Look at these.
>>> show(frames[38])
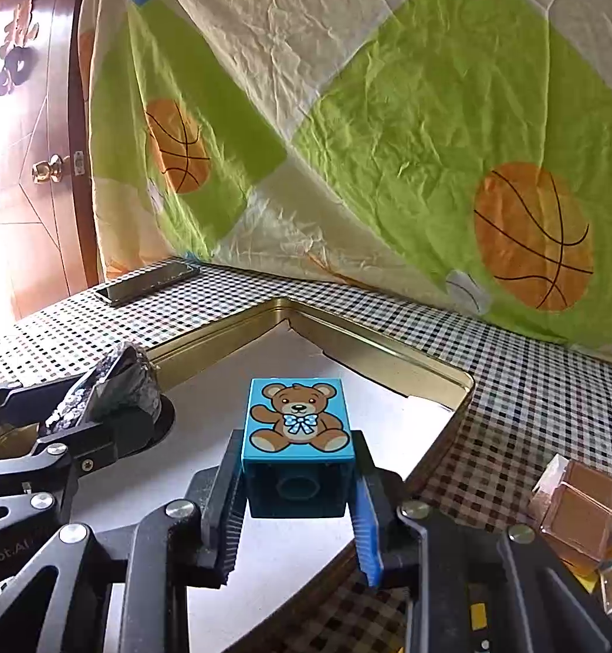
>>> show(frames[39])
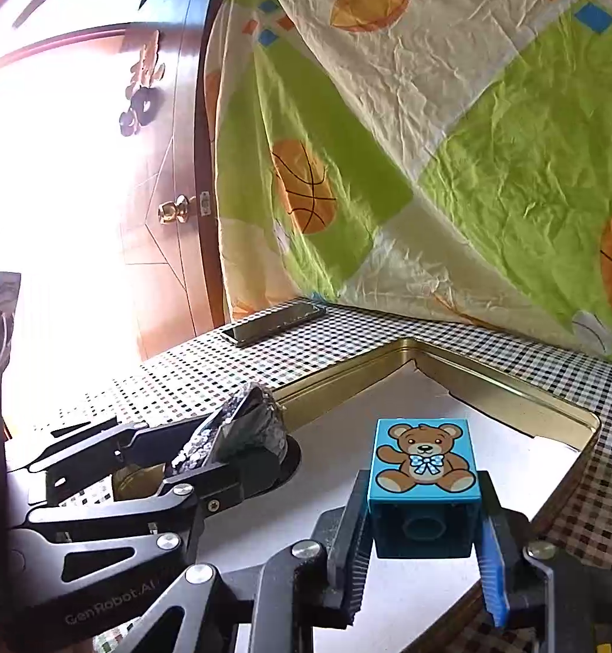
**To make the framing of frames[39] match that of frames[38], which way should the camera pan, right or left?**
right

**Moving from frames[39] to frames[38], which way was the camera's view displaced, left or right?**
right

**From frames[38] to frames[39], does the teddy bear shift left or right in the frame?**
right

